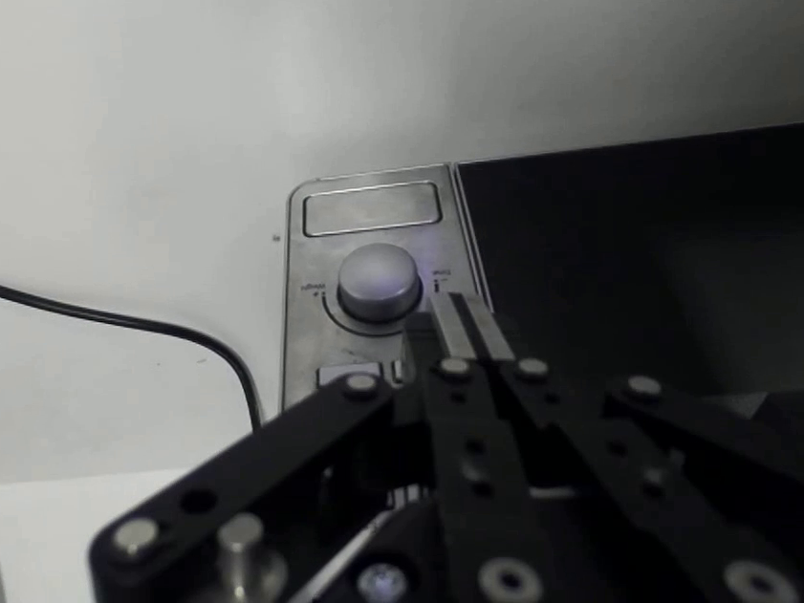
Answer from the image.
1. What's the minimum gripper opening that fits around the knob? Use mm.
32 mm
2. What's the distance to the door from the camera position? Use mm.
246 mm
